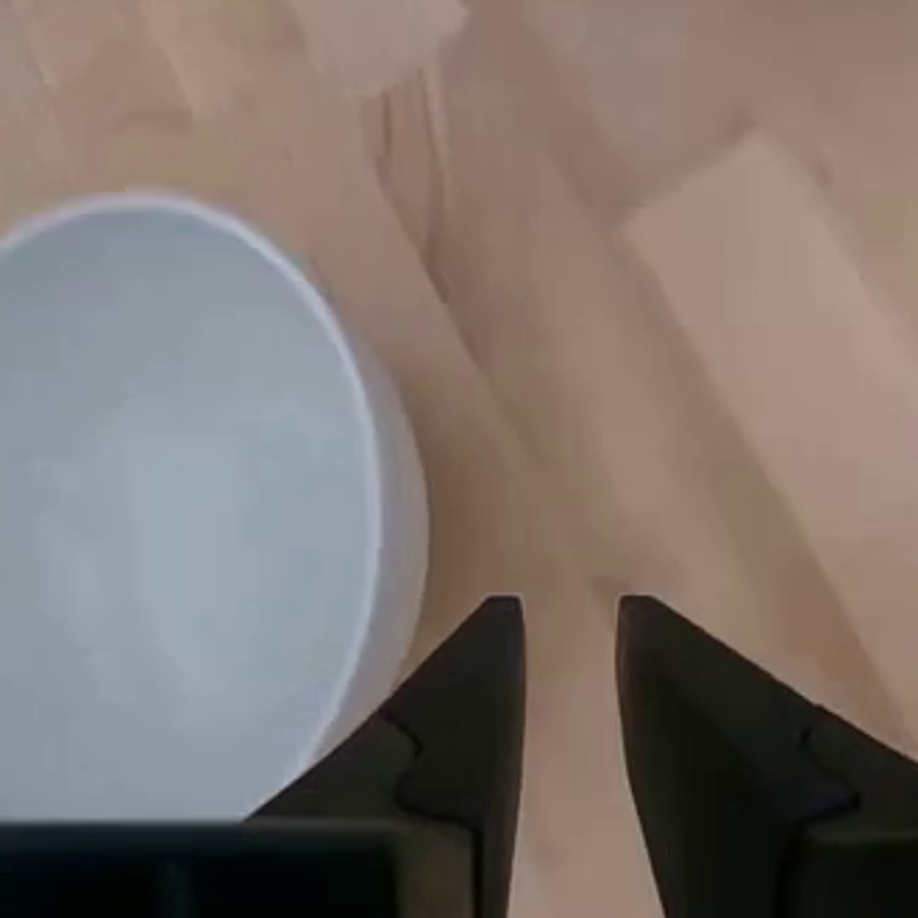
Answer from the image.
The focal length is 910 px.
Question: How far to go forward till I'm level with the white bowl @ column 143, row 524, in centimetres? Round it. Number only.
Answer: 14

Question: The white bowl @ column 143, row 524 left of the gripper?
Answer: yes

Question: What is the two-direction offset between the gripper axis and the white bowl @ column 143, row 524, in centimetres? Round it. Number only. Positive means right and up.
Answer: [-11, -5]

